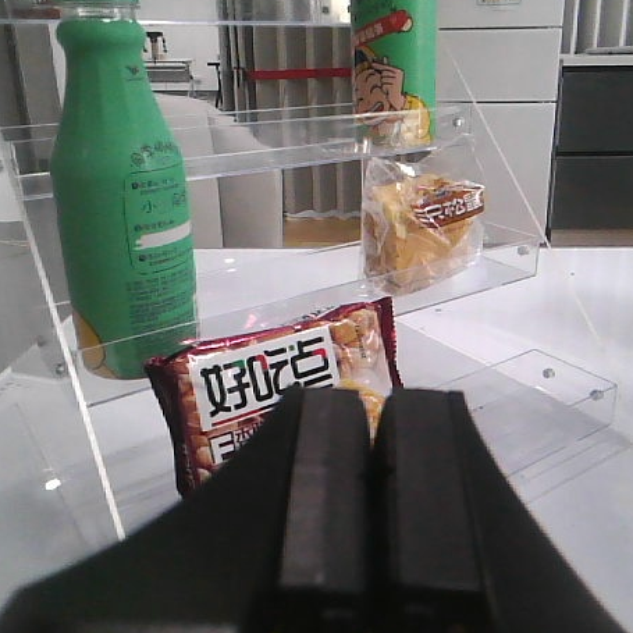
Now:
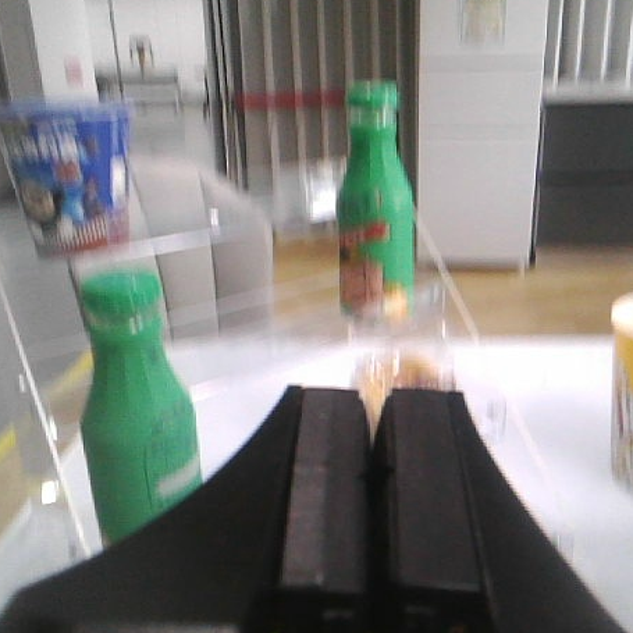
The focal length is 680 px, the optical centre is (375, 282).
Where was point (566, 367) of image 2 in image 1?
[597, 264]
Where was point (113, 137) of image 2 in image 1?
out of view
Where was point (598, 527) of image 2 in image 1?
out of view
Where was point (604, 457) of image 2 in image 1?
out of view
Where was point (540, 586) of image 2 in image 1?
on the gripper
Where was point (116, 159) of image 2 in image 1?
out of view
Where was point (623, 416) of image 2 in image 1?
out of view
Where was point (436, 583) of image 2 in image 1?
on the gripper
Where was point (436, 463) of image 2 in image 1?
on the gripper
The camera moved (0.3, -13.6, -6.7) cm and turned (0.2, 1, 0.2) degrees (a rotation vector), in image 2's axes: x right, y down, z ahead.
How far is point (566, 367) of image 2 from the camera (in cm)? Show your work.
In image 1: (597, 264)
Lens distortion: small
With the camera's turn undone = (597, 264) rotated by (-0.2, -1, -0.2) degrees = (584, 266)
Shift in y = 266 - 367 = -101 px
Pixels from centre = 266 - 282 = -16 px
Depth = (focal length × move down - pixels from centre × move ahead) / shift = (680 × (-13.6) - (-16) × (-6.7)) / (-101) = (-9248 - 107.2) / (-101) = -9355.2 / (-101) = 92.6 cm
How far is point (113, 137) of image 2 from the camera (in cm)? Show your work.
In image 1: out of view, so can't triangulate
Estimated depth ≈ 47.8 cm
